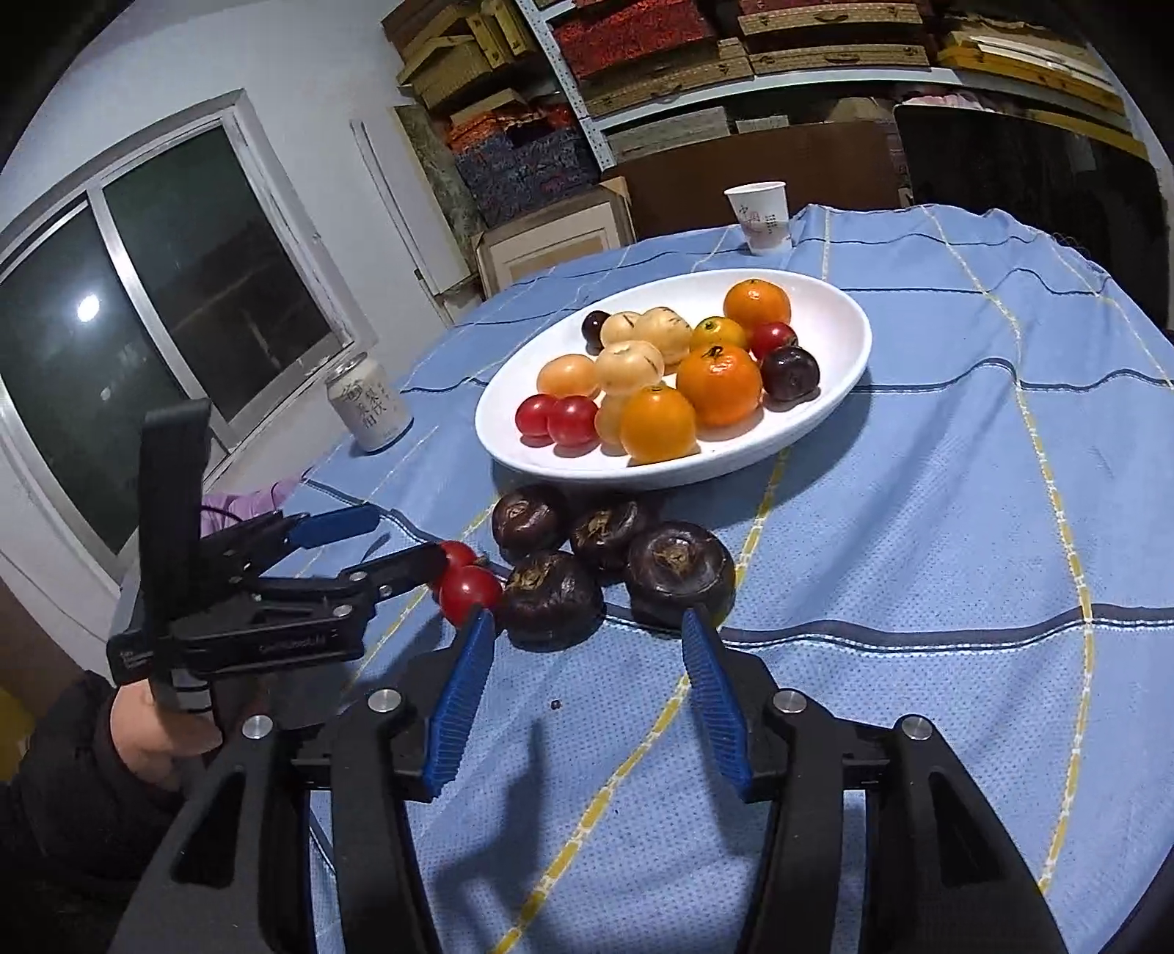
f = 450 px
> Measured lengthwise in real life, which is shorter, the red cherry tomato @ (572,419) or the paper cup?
red cherry tomato
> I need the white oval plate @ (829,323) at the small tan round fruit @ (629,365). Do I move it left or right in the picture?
left
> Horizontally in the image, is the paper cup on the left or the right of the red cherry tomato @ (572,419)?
right
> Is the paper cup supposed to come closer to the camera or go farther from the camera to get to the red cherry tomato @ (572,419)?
closer
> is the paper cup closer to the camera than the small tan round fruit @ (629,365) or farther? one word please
farther
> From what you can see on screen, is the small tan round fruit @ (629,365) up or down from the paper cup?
down
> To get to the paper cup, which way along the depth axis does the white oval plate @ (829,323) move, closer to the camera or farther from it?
farther
